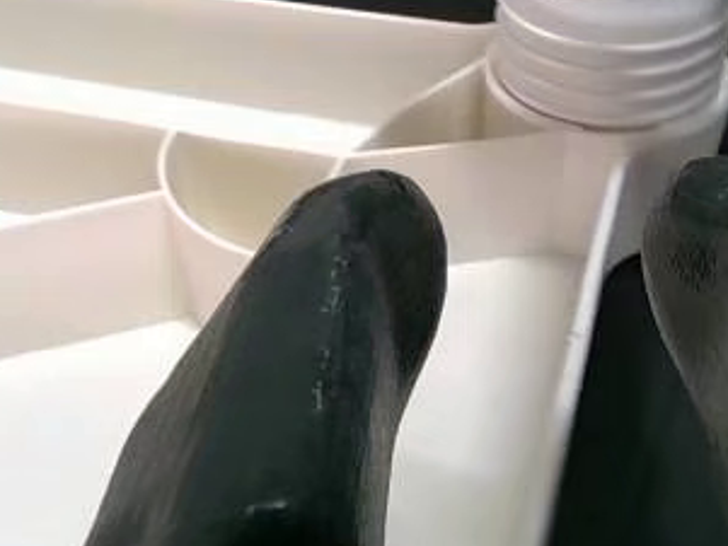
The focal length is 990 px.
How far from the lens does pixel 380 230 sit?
0.284 feet

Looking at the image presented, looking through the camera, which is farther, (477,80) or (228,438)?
(477,80)

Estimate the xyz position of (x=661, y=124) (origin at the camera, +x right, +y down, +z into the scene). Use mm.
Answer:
(65, -32, 206)

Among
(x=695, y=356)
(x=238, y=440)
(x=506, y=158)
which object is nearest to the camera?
(x=238, y=440)

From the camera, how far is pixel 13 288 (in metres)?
0.207

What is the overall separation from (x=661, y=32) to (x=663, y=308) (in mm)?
113

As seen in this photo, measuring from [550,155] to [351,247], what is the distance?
142mm

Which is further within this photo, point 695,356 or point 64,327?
point 64,327

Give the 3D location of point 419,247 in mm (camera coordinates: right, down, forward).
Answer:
(5, -3, 94)

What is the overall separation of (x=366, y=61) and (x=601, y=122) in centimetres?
6.4

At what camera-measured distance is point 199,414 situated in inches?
2.56

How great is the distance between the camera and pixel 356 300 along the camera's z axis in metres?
0.074

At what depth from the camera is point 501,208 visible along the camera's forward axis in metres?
0.219

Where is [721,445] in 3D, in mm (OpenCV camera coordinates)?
(29, 14, 80)

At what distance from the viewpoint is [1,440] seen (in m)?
0.201

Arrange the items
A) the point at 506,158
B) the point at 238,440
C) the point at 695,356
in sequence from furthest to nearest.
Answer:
1. the point at 506,158
2. the point at 695,356
3. the point at 238,440

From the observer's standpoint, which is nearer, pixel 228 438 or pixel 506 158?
pixel 228 438

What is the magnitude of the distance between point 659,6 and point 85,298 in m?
0.133

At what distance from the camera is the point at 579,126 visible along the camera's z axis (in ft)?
0.686

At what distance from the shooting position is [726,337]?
3.04 inches

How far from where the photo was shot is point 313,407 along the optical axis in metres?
0.063

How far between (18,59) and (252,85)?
0.065 metres

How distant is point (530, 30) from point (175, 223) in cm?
8.4
